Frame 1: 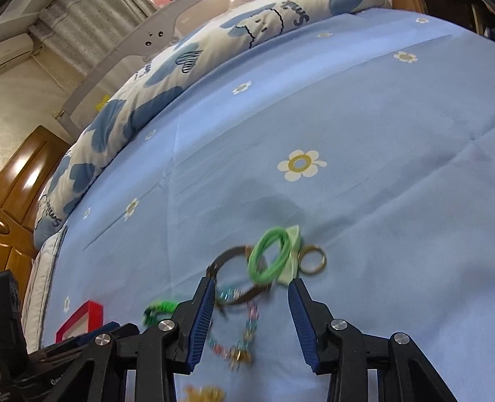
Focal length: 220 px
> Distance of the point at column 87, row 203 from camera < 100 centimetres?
yes
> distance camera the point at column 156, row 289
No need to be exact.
23 centimetres
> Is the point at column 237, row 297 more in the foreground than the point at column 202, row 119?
yes
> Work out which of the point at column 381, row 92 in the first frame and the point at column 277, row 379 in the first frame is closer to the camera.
the point at column 277, row 379 in the first frame
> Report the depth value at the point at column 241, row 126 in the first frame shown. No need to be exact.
34 centimetres
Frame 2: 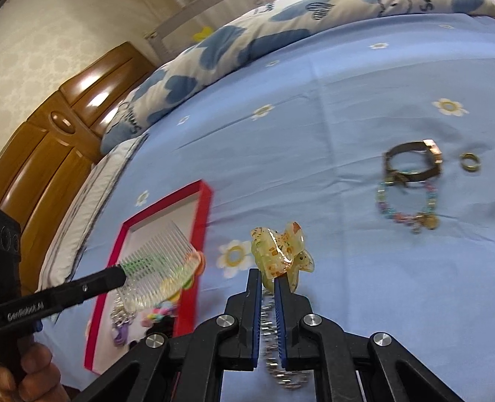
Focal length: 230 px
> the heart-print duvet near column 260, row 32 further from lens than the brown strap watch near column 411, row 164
yes
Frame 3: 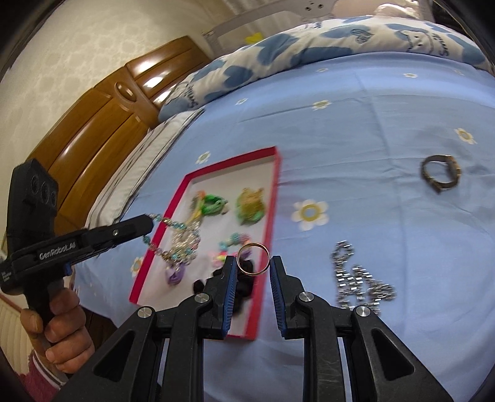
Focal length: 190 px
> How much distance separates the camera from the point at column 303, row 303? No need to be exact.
7 centimetres
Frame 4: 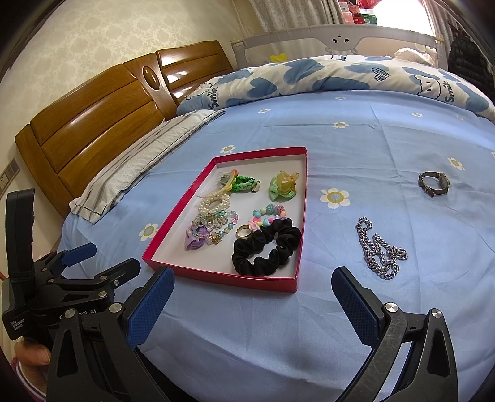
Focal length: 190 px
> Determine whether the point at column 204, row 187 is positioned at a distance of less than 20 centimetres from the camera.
no
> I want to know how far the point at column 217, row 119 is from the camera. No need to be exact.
79 centimetres
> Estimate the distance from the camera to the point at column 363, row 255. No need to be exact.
19 centimetres
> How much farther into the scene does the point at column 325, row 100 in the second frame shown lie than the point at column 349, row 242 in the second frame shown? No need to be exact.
16 centimetres
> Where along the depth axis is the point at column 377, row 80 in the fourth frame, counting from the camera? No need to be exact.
55 centimetres
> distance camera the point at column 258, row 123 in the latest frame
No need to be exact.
59 centimetres
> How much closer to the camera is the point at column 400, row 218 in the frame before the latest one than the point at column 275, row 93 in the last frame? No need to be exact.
64 centimetres
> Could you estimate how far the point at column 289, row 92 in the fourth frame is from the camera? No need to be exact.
78 centimetres
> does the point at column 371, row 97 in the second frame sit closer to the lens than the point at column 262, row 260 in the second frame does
no
